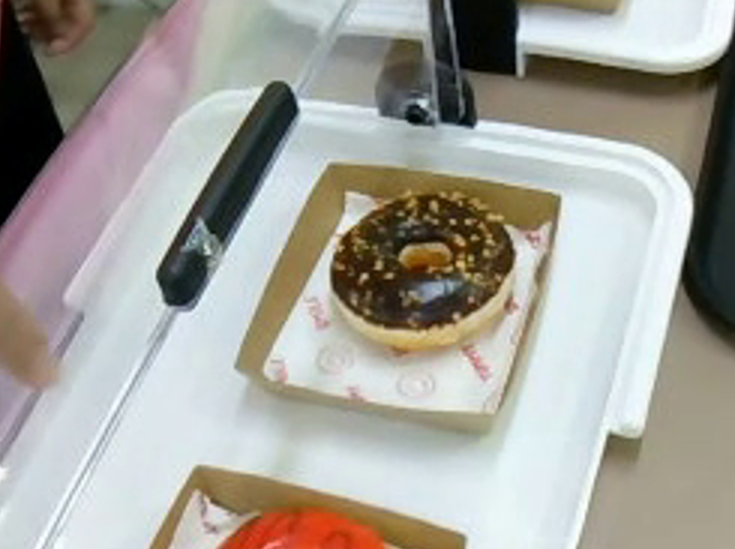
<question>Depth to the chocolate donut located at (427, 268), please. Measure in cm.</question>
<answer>54.1</answer>
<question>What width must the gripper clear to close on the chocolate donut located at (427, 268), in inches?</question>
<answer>3.6</answer>
